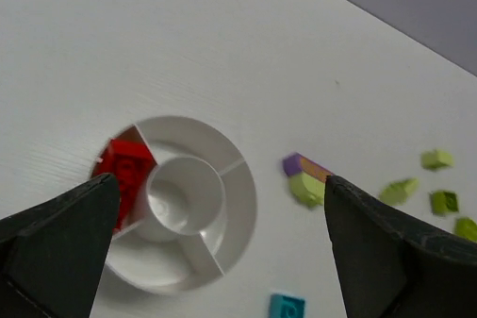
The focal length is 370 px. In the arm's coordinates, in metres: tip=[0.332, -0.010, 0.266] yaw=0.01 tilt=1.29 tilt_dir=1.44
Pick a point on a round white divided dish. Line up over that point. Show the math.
Round white divided dish: at (204, 246)
Going straight down, the gripper lands at: (122, 241)
Error right in the image ≈ 0.058 m
Error up in the image ≈ -0.008 m
Image right, in the arm's axes = (cos(yaw), sin(yaw)) = (cos(0.01), sin(0.01)) = (1.000, 0.010)
Image up, in the arm's axes = (-sin(yaw), cos(yaw)) = (-0.010, 1.000)
Move = error right × image right + error up × image up = 0.058 × (1.000, 0.010) + (-0.008) × (-0.010, 1.000) = (0.058, -0.007) m
New position = tip + move = (0.332, -0.010) + (0.058, -0.007) = (0.390, -0.017) m
Length of the move = √(0.058² + (-0.007)²) = 0.058 m
Lined up already (within 0.02 m)? 0.058 ≥ 0.02, so no
